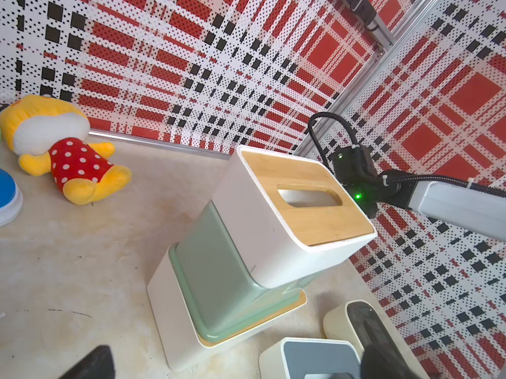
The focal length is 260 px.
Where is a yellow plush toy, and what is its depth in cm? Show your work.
Location: (44, 125)
Edge pixels: (31, 174), (88, 121)
Size in the image = √((88 − 31)² + (174 − 121)²) = 78 px
True size ≈ 11.6 cm
Distance = focal length × true size / size in the image = 260 × 11.6 / 78 = 38.7 cm
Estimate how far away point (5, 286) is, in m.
0.297
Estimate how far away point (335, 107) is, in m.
0.859
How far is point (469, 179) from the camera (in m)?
0.618
